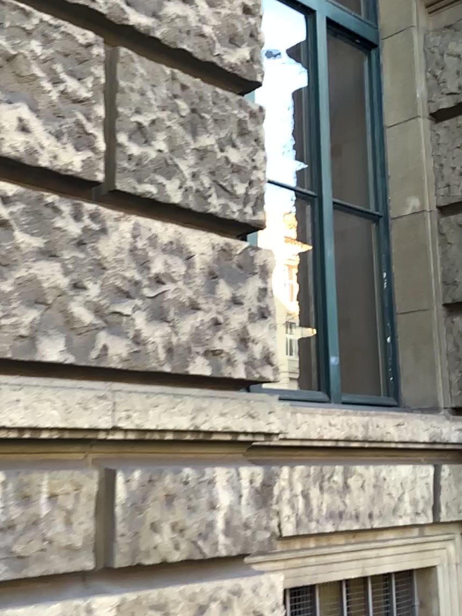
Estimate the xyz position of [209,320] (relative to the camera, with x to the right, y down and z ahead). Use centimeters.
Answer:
(-6, 4, 258)

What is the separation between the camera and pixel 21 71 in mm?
2203

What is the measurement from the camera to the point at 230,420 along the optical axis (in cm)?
259

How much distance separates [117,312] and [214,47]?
1.00m

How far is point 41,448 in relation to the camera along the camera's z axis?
2190mm

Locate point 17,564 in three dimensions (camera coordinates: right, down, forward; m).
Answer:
(-0.50, 0.60, 2.01)

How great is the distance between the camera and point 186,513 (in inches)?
95.2

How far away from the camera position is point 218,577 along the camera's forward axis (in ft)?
8.29

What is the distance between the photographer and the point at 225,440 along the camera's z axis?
2.71 metres

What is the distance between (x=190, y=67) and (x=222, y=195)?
423 mm

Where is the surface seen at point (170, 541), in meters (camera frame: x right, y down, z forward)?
(-0.17, 0.64, 2.37)

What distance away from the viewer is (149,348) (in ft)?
7.86

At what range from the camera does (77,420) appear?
2167mm

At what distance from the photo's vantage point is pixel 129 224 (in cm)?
242
